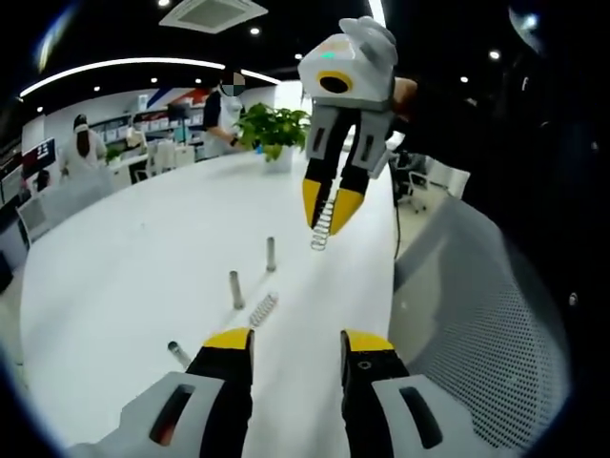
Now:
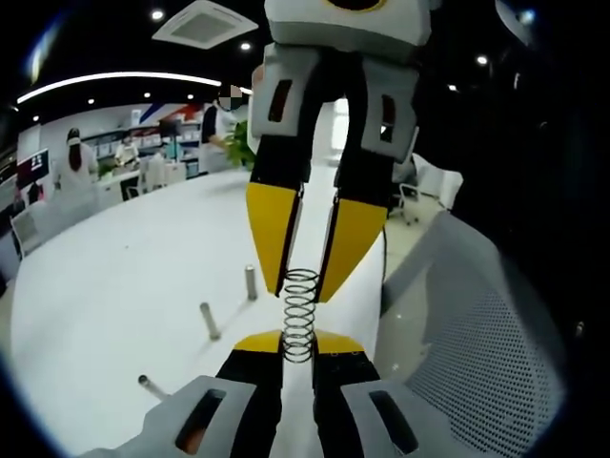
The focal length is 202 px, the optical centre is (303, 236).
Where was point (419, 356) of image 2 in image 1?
[430, 330]
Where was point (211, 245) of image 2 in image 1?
[228, 223]
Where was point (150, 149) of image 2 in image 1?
[157, 133]
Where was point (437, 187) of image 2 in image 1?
[446, 177]
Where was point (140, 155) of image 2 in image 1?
[148, 139]
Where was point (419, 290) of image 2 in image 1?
[430, 269]
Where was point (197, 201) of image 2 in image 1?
[210, 182]
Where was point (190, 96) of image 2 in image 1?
[197, 80]
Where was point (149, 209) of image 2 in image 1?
[160, 190]
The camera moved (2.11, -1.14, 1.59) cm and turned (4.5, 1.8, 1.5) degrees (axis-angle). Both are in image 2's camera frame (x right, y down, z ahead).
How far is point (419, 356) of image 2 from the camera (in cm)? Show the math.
Same point in image 1: (430, 330)
Lens distortion: too large to triangulate
Depth by eye: about 18.0 cm
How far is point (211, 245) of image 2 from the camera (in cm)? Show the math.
Same point in image 1: (228, 223)
Lens distortion: too large to triangulate
Depth by eye: about 43.2 cm
